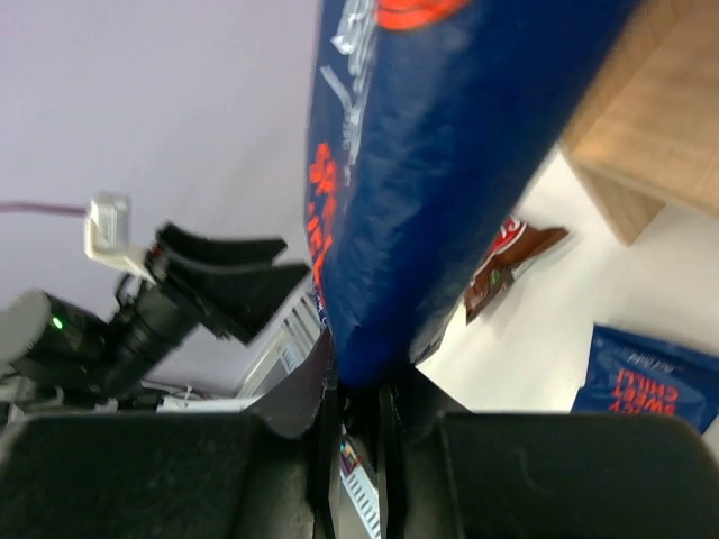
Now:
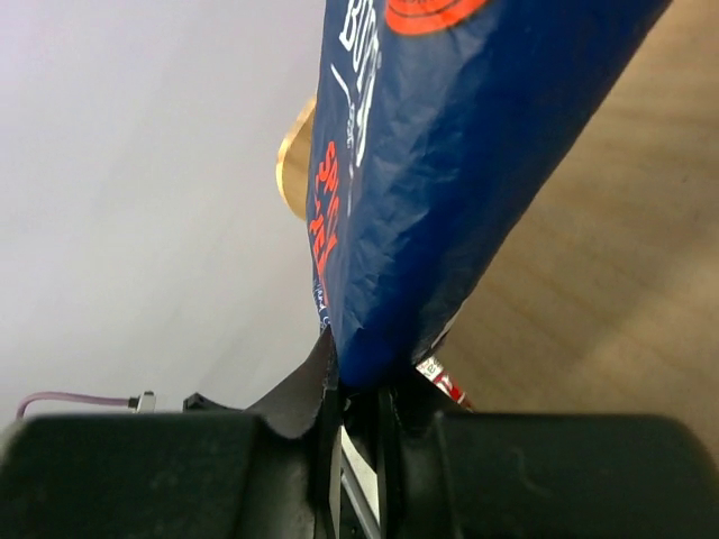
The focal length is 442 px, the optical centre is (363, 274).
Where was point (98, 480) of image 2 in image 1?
on the gripper
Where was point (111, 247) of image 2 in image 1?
[99, 95]
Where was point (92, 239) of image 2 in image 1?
[77, 82]
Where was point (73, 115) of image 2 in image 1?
out of view
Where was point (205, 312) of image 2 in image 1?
[202, 186]
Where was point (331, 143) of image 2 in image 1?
moved
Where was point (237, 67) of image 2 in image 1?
out of view
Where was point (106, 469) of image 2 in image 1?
on the gripper
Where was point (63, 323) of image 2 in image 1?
[44, 187]
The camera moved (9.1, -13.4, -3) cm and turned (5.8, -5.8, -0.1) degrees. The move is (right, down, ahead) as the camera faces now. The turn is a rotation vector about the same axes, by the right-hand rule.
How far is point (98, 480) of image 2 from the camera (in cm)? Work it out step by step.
Same point in image 1: it moves with the camera, so can't triangulate
Depth by eye ~ 3.1 cm
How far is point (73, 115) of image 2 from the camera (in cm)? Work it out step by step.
Same point in image 1: out of view, so can't triangulate
Depth by eye ~ 55.8 cm
